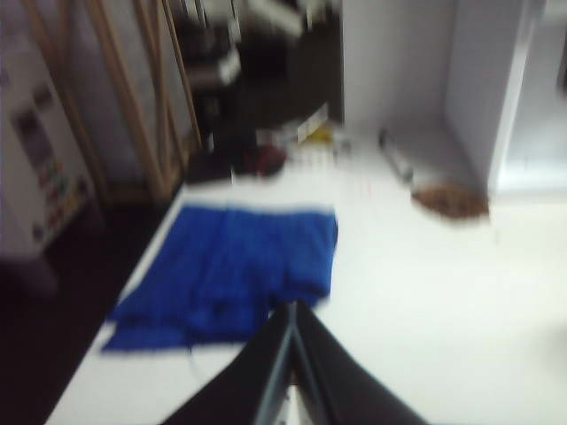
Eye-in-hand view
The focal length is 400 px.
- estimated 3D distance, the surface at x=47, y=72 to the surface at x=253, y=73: 203 centimeters
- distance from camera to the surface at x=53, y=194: 184 centimeters
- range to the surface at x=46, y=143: 181 centimeters
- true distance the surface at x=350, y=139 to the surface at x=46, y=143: 163 centimeters
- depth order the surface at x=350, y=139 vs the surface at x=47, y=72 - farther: the surface at x=47, y=72
